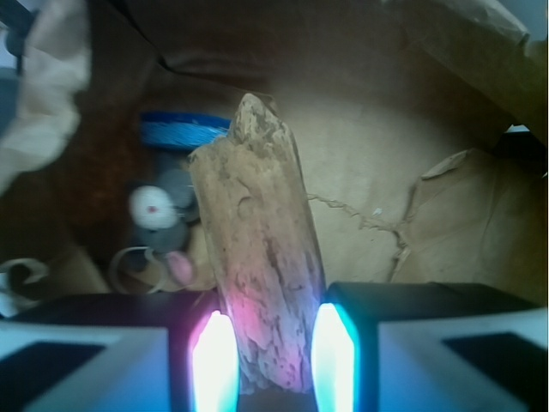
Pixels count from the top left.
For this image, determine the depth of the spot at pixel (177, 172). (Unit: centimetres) Maybe 18.1 cm.
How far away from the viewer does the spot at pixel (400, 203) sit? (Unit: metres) Looks like 0.170 m.
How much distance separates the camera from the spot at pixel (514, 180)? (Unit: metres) Approximately 0.153 m.
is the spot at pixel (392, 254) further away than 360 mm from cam no
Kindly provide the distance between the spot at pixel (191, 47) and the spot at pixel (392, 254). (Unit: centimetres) Roughly 18.2 cm in a straight line.
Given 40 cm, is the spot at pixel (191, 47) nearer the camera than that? yes
